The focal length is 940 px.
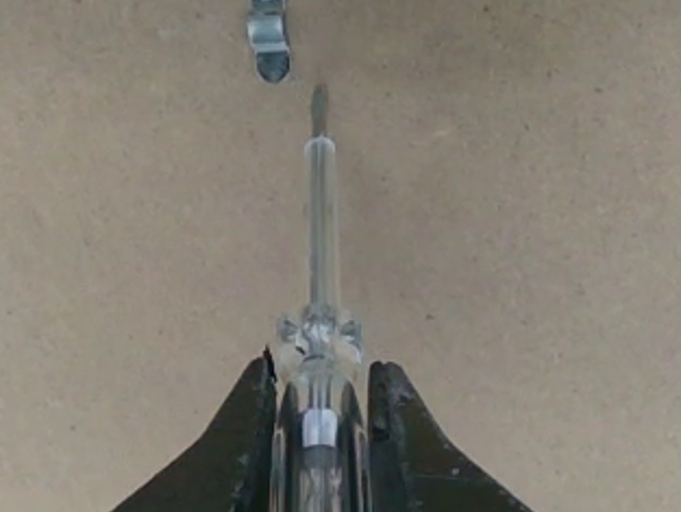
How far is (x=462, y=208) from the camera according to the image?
0.648ft

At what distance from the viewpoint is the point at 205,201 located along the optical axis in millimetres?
213

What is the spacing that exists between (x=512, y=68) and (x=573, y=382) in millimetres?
72

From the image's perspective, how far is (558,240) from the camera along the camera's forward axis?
195 millimetres

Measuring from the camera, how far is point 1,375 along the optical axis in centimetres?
25.4

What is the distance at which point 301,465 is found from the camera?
0.12 metres

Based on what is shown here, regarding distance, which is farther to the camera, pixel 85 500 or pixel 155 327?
pixel 85 500

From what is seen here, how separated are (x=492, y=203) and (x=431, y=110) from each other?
0.02m

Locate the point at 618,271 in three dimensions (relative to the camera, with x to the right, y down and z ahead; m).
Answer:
(0.057, 0.003, 0.194)

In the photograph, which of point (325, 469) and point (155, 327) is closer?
point (325, 469)

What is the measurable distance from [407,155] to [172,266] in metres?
0.07

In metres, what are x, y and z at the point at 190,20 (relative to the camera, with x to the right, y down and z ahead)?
(-0.031, -0.049, 0.195)

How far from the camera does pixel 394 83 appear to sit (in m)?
0.19

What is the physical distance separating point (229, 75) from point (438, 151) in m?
0.05

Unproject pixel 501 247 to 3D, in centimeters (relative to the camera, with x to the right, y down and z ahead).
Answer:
(3.4, -0.2, 19.9)

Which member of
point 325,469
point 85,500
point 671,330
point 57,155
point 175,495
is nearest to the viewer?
point 175,495

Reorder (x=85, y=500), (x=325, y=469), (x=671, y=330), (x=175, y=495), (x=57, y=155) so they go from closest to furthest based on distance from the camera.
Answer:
(x=175, y=495), (x=325, y=469), (x=671, y=330), (x=57, y=155), (x=85, y=500)

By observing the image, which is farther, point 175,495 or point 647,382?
point 647,382

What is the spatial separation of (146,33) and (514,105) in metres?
0.08

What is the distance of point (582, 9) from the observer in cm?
17.4

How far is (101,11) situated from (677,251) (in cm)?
12.9

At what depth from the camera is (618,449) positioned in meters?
0.21

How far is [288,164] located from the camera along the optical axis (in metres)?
0.20
